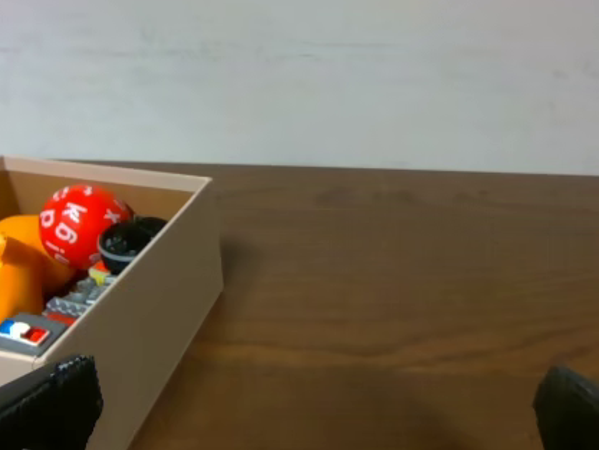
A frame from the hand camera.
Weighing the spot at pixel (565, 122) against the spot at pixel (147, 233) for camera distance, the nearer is the spot at pixel (147, 233).
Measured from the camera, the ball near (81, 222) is 322 mm away.
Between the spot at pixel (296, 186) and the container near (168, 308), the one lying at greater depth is the spot at pixel (296, 186).
